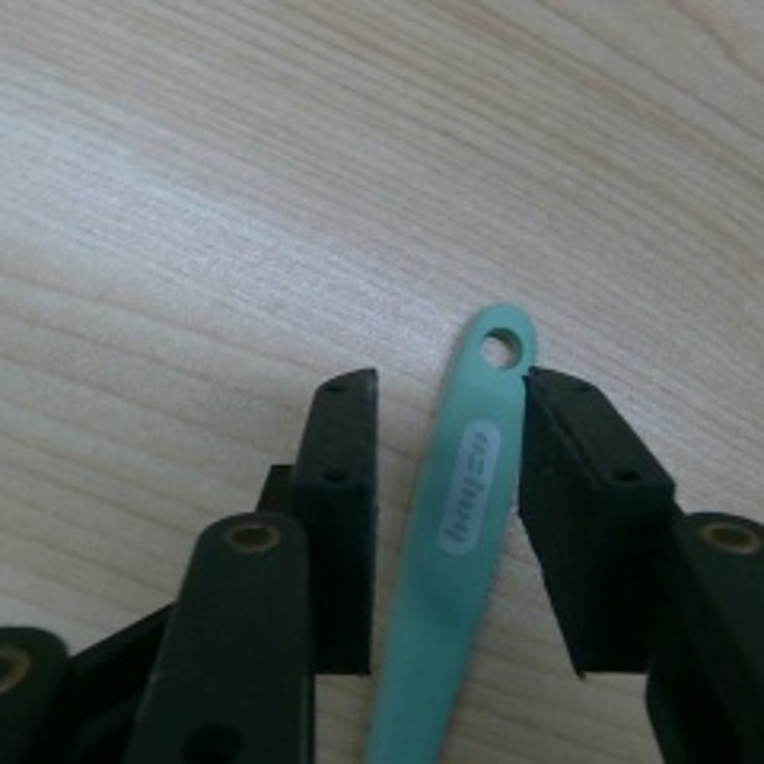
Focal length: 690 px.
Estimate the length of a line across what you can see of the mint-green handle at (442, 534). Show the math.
True span ≈ 1.7 cm
Endpoints: (410, 527), (497, 547)
Apparent span = √((497 − 410)² + (547 − 527)²) = 89 px
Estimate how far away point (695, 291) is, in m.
0.138
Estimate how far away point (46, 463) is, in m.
0.129
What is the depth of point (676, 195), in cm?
13.8
